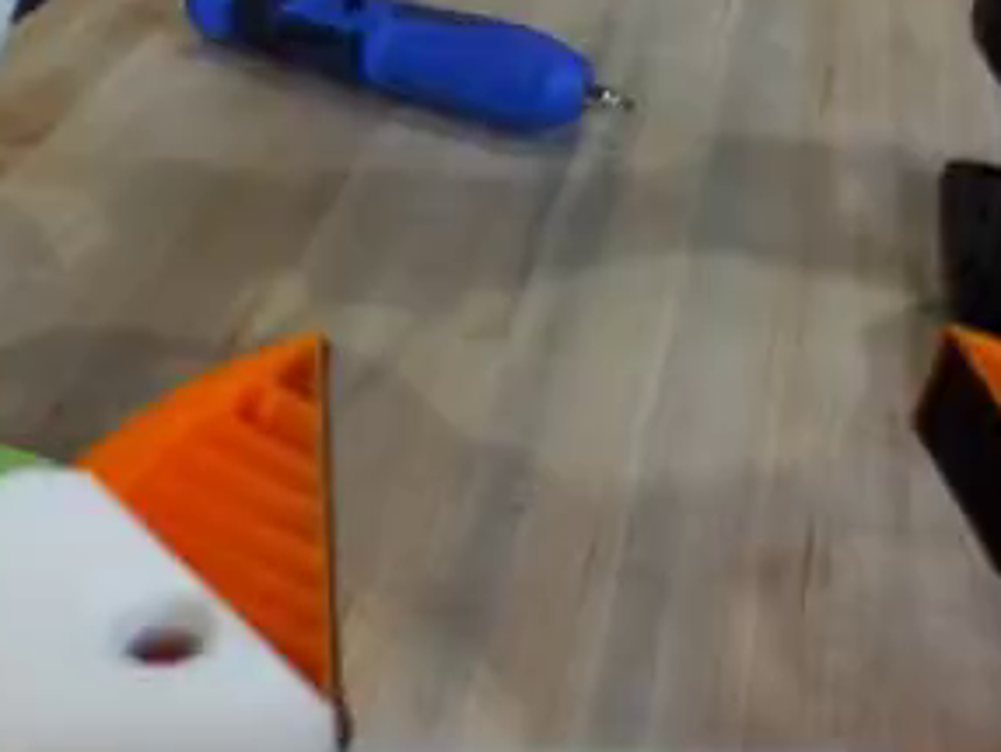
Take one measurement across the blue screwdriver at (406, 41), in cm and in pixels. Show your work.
True span ≈ 4.3 cm
Edge pixels: (391, 96), (416, 5)
Apparent span = √((416 − 391)² + (96 − 5)²) = 94 px
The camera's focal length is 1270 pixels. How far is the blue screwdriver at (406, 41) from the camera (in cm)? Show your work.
Depth = focal length × true span / apparent span = 1270 × 4.3 / 94 = 58.1 cm
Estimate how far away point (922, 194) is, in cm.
55.0
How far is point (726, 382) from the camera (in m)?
0.446
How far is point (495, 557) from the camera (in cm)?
37.9
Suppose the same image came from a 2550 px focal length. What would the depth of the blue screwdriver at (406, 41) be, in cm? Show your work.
Depth = focal length × true span / apparent span = 2550 × 4.3 / 94 = 116.6 cm
